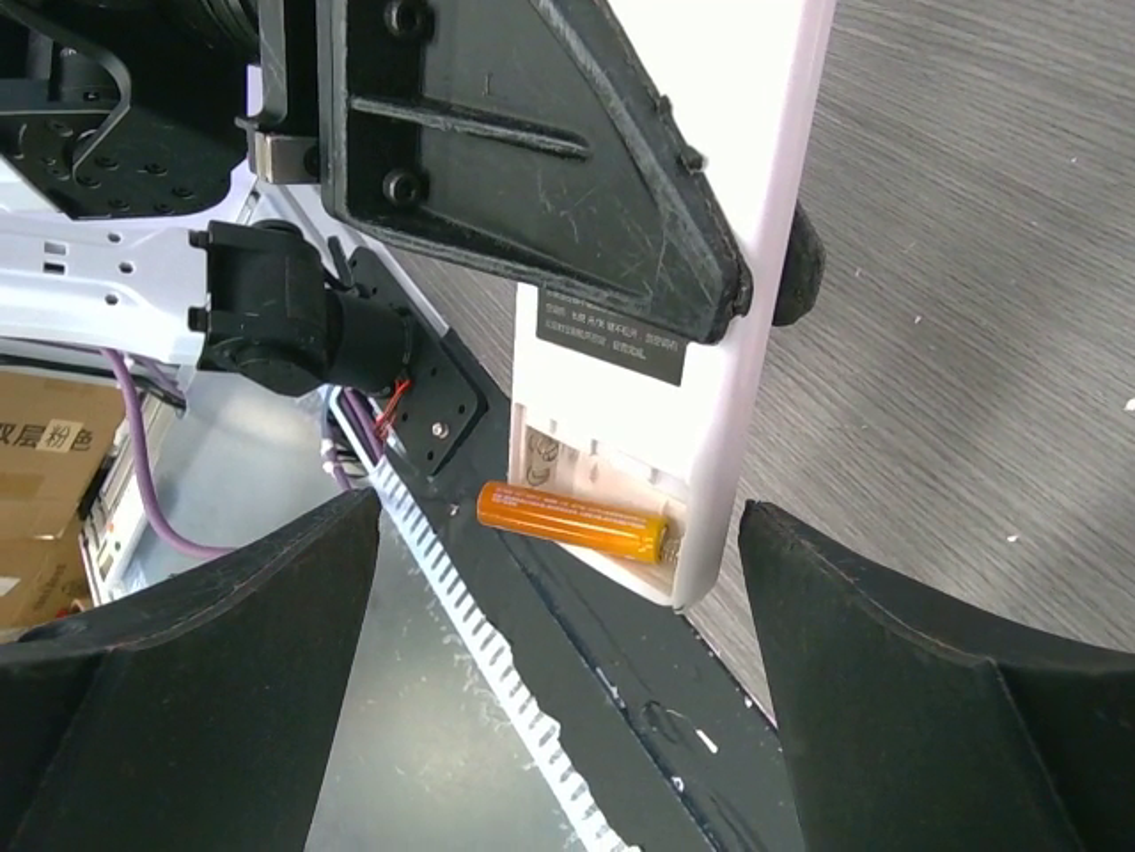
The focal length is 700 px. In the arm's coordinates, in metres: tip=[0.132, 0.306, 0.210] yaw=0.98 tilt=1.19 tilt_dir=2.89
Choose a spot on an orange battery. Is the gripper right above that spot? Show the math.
Orange battery: pixel (561, 519)
Going straight down, the gripper lands at: (559, 509)
Offset right in the picture ≈ 0.000 m
Offset up in the picture ≈ -0.002 m
Picture right, in the arm's axes = (cos(yaw), sin(yaw)) = (cos(0.98), sin(0.98)) = (0.557, 0.830)
Picture up, in the arm's axes = (-sin(yaw), cos(yaw)) = (-0.830, 0.557)
Move = offset right · picture right + offset up · picture up = 0.000 · (0.557, 0.830) + (-0.002) · (-0.830, 0.557) = (0.002, -0.001) m
New position = tip + move = (0.132, 0.306) + (0.002, -0.001) = (0.134, 0.305) m
Distance to move = √(0.002² + (-0.001)²) = 0.002 m
Lined up (within 0.02 m)? 0.002 < 0.02, so yes
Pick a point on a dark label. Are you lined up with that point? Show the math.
Dark label: pixel (570, 323)
Going straight down, the gripper lands at: (559, 509)
Offset right in the picture ≈ 0.014 m
Offset up in the picture ≈ 0.035 m
Picture right, in the arm's axes = (cos(yaw), sin(yaw)) = (cos(0.98), sin(0.98)) = (0.557, 0.830)
Picture up, in the arm's axes = (-sin(yaw), cos(yaw)) = (-0.830, 0.557)
Move = offset right · picture right + offset up · picture up = 0.014 · (0.557, 0.830) + 0.035 · (-0.830, 0.557) = (-0.021, 0.031) m
New position = tip + move = (0.132, 0.306) + (-0.021, 0.031) = (0.111, 0.337) m
Distance to move = √((-0.021)² + 0.031²) = 0.037 m
Lined up (within 0.02 m)? 0.037 ≥ 0.02, so no
